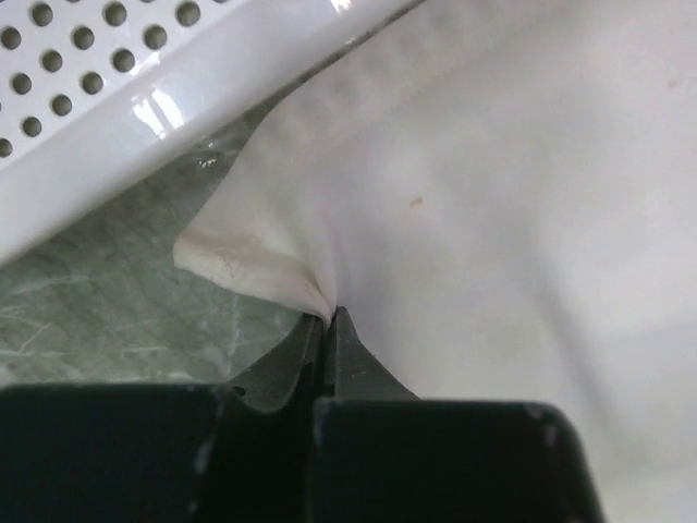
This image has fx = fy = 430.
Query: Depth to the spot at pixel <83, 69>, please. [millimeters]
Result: Around 125 mm
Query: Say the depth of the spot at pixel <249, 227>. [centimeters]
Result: Around 14.4 cm
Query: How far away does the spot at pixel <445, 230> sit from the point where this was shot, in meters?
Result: Around 0.147 m
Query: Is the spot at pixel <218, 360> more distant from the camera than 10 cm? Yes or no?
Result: Yes
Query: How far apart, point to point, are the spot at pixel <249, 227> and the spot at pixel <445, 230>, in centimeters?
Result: Around 6.7 cm
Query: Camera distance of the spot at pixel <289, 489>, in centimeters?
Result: Around 6.3 cm
